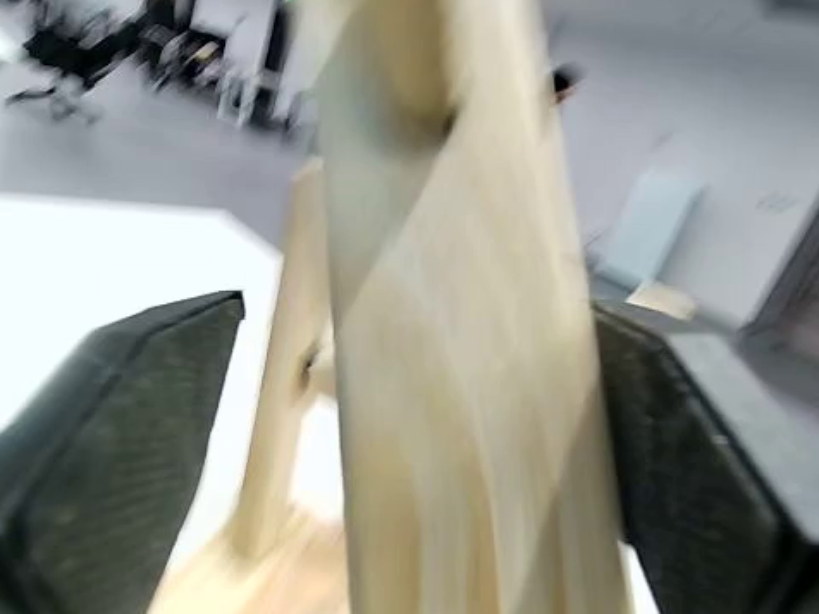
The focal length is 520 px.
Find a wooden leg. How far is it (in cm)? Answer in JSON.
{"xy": [477, 473], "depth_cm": 7.6}
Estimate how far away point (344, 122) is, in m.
0.09
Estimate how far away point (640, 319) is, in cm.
7.8
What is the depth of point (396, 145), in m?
0.09
